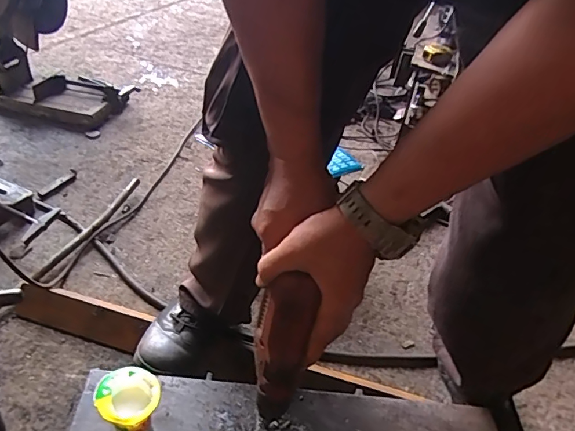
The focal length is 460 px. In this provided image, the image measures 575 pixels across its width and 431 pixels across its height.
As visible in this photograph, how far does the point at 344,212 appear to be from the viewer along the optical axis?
41.6cm

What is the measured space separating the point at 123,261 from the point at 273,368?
27.60 inches

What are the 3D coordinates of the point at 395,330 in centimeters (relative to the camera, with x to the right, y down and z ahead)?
(21.8, 24.3, 101.0)

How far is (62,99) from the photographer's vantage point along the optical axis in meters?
1.499

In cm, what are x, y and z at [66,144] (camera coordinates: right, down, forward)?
(-72.0, -23.0, 141.7)

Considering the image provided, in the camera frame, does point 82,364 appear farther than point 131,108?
No

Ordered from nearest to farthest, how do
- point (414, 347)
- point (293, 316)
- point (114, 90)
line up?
point (293, 316), point (414, 347), point (114, 90)

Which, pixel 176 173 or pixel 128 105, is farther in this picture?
pixel 128 105

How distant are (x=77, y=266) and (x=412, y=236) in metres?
0.852

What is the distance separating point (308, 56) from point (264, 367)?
0.309m

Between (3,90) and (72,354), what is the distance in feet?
3.809

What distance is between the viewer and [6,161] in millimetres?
1287

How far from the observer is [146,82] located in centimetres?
183.4

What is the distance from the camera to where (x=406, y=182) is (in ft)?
1.251

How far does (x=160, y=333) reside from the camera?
0.773 meters

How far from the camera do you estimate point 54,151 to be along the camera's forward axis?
137.8cm

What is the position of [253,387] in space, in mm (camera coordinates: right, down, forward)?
(-50, 239, 638)

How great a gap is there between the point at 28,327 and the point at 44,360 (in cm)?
10.1

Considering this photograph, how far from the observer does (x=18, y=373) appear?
0.786m

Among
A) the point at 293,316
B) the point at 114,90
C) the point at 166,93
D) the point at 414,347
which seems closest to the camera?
the point at 293,316

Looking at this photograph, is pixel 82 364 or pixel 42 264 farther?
pixel 42 264

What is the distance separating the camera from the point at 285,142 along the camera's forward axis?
437mm

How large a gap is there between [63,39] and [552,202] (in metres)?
2.197
